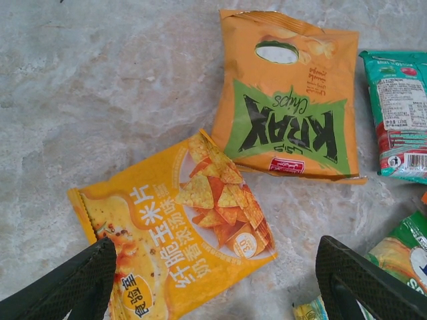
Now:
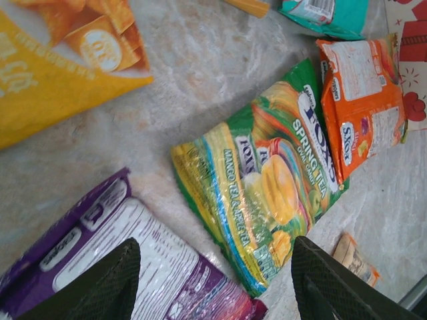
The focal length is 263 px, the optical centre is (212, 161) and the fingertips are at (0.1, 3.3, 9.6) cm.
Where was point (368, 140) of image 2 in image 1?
out of view
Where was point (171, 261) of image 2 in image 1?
out of view
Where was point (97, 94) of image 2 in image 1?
[242, 272]
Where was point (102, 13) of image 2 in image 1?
[245, 221]
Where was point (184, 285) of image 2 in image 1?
out of view
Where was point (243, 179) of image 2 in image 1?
out of view
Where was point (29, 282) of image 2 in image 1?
out of view
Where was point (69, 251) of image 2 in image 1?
out of view
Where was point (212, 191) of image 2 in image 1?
out of view
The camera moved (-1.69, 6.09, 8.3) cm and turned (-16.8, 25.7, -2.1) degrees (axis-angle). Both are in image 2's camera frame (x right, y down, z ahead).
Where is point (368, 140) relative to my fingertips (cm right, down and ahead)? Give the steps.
Same point in image 1: out of view, so can't triangulate
Depth by eye ≈ 26.7 cm
Right of the camera ≈ 16.0 cm
Down from the camera ≈ -2.2 cm
From the fingertips = (right, down, depth) − fingertips = (16.0, -2.2, 26.7) − (0.1, 3.3, 9.6) = (15.9, -5.5, 17.1) cm
Between the fingers? no
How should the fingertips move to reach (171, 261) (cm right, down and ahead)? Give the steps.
Same point in image 1: out of view, so can't triangulate
Depth by eye ≈ 15.1 cm
Right of the camera = (x − centre x) × depth / focal length = (171 − 212) × 15.1 / 263 = -2.4 cm
Down from the camera = (y − centre y) × depth / focal length = (261 − 161) × 15.1 / 263 = 5.7 cm
From the fingertips = (right, down, depth) − fingertips = (-2.4, 5.7, 15.1) − (0.1, 3.3, 9.6) = (-2.5, 2.4, 5.5) cm
Between the fingers? no
